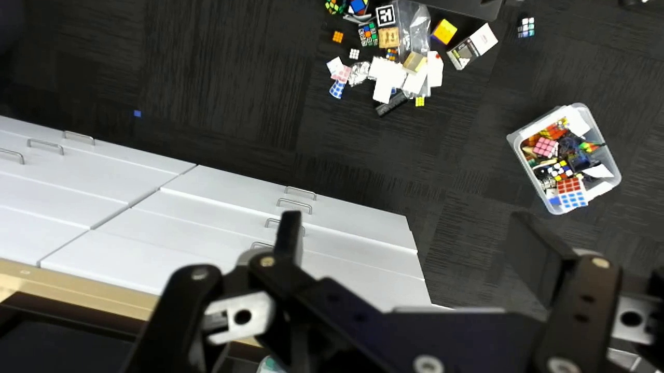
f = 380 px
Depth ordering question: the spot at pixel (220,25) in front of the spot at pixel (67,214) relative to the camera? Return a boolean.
False

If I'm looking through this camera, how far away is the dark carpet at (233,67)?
1.39 m.

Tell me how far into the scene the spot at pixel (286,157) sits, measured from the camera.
1.49 m.

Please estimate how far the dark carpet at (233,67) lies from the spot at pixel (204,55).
0.11 m.

